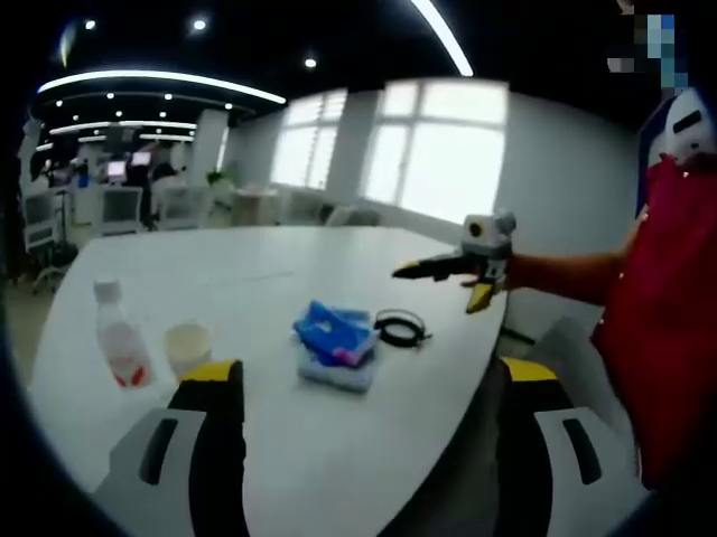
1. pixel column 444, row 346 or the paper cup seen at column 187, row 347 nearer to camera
The paper cup seen at column 187, row 347 is nearer the lens.
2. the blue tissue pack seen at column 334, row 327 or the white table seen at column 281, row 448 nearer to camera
The white table is nearer the lens.
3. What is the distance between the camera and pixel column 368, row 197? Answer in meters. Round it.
The camera is 3.04 m from pixel column 368, row 197.
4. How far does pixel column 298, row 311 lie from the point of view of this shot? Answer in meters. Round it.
The camera is 0.49 m from pixel column 298, row 311.
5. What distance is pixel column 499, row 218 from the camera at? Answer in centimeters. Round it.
Estimated at 31 cm.
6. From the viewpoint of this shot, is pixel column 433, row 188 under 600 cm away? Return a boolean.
true
